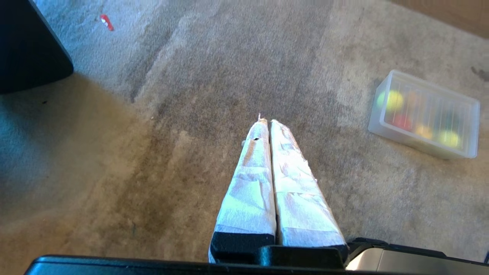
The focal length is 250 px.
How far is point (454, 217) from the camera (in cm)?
68.6
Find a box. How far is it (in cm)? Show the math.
Location: (413, 141)
Edge pixels: (416, 149), (439, 86)
Size in the image = √((439 − 416)² + (149 − 86)²) = 67 px
Actual size ≈ 19.7 cm
Distance from the camera = focal length × actual size / size in the image = 250 × 19.7 / 67 = 73.5 cm
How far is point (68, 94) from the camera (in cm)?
68.8
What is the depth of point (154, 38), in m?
0.76
